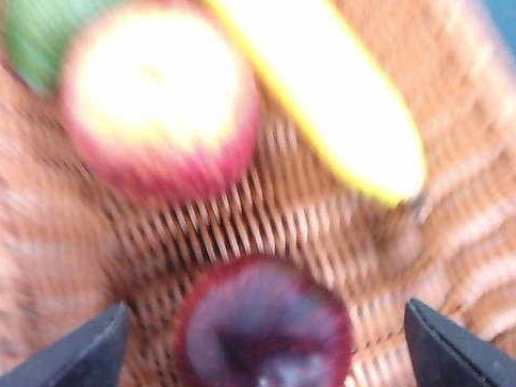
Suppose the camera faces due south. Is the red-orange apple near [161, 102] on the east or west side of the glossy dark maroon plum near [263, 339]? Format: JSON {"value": "east"}
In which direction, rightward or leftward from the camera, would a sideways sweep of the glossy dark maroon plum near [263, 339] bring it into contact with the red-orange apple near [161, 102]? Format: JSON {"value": "leftward"}
